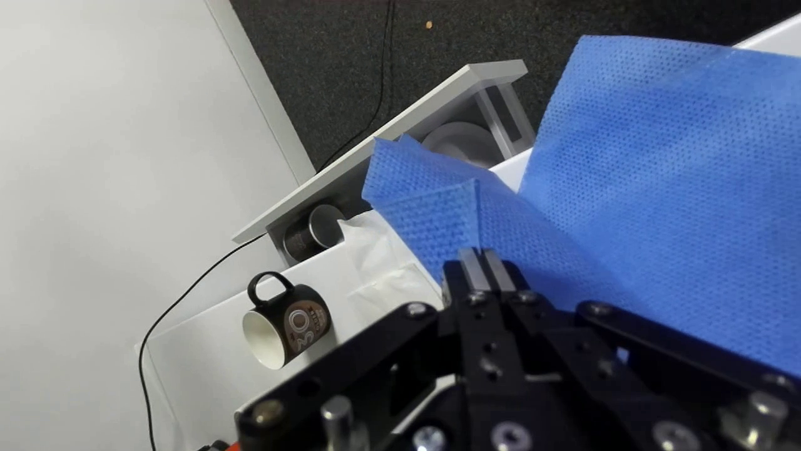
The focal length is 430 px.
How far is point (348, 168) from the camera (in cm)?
61.4
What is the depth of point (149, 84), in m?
1.447
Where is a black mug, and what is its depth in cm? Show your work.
Location: (288, 321)
Opposite edges: (246, 338), (313, 289)
Size in pixels = √((313 - 246)² + (338 - 289)²) = 83 px
True size ≈ 11.3 cm
Depth = focal length × true size / size in pixels = 430 × 11.3 / 83 = 58.5 cm
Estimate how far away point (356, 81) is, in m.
1.606
